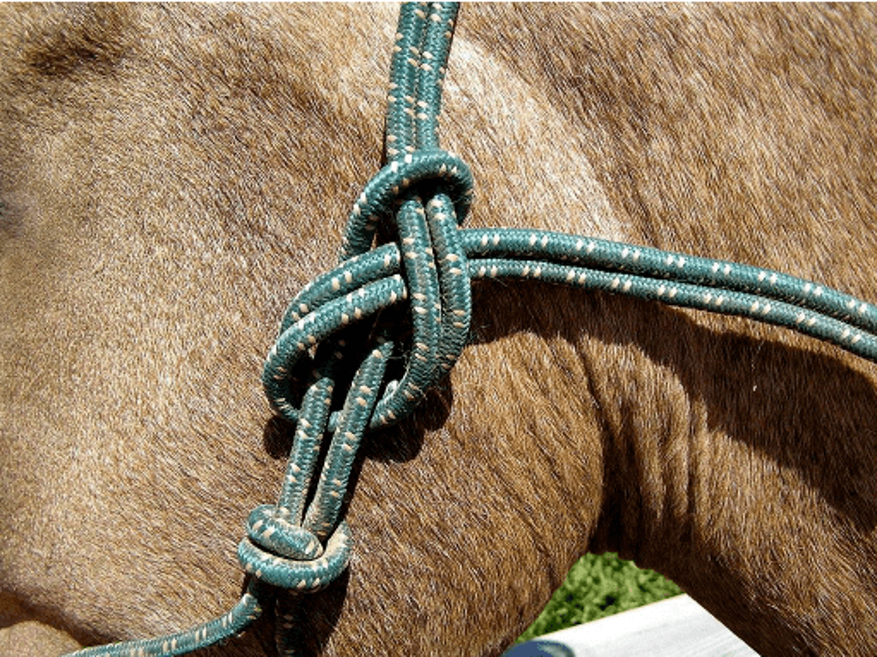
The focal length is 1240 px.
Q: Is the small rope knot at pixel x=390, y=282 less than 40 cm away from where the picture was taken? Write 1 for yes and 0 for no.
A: 1
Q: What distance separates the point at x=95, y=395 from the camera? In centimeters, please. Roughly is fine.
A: 32 cm
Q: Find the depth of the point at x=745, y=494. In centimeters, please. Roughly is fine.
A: 33 cm
